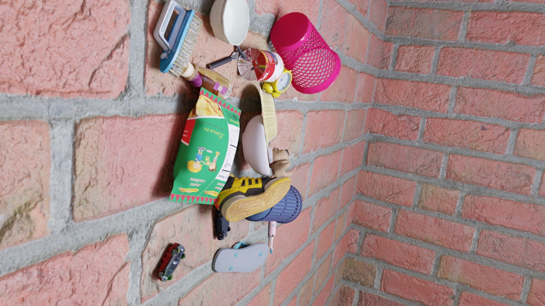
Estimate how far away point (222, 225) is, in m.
1.09
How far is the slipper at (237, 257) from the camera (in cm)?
124.9
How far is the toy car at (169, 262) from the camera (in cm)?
91.3
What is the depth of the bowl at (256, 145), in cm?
113.1
